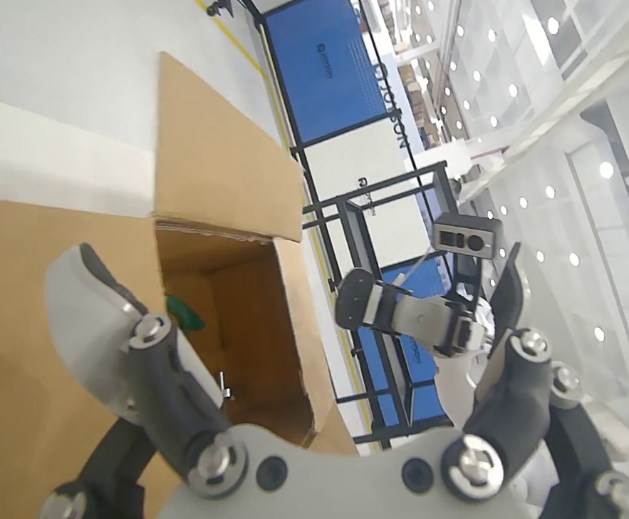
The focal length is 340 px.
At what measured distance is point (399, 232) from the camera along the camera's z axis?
3.100 m

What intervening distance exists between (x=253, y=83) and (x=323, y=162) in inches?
36.29

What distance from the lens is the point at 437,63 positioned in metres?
4.795

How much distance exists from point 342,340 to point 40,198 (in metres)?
3.237

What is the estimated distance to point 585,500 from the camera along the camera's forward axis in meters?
0.062

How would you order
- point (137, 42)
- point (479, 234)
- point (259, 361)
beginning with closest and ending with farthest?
point (479, 234) < point (259, 361) < point (137, 42)

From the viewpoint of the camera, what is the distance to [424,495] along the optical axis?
5.4cm

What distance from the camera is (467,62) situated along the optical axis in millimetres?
4842

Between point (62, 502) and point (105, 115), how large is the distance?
59.93 inches

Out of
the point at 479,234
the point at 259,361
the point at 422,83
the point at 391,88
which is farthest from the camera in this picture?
the point at 422,83

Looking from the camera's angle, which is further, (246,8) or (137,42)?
(246,8)

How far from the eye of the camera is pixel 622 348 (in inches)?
187.60

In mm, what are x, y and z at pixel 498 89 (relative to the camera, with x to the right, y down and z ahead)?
(2862, -2638, 4828)

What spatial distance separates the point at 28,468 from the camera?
130 millimetres

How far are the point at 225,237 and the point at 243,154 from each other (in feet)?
0.275

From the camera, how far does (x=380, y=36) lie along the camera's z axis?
325.7 cm

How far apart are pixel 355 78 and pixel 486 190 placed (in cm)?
394.3

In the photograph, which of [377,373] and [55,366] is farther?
[377,373]

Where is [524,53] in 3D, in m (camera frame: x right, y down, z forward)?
(2.854, -2.796, 4.118)

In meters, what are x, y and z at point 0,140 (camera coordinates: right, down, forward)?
(-0.281, -0.106, 0.305)

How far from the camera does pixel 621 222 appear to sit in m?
4.175

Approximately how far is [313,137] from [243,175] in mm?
3082

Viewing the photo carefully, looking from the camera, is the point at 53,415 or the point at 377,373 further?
the point at 377,373
